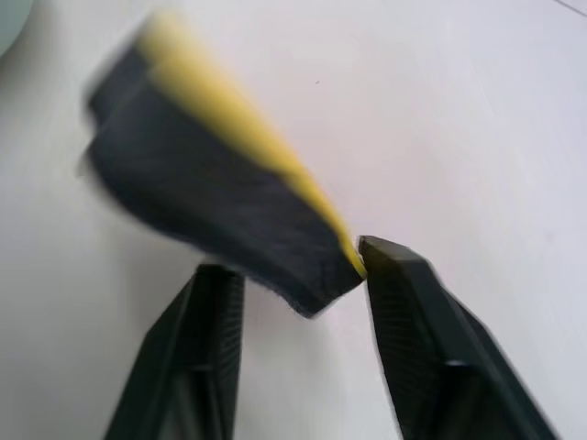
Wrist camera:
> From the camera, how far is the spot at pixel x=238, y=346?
The spot at pixel x=238, y=346 sits about 7.5 centimeters away.
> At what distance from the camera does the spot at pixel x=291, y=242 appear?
About 7.8 centimeters.
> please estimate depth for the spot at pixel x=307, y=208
Depth: 8.0 centimeters.
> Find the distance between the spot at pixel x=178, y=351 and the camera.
6.2 centimeters from the camera.
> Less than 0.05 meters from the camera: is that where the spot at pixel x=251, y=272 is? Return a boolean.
false
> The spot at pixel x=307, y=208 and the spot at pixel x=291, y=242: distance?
Looks like 0.9 centimeters.
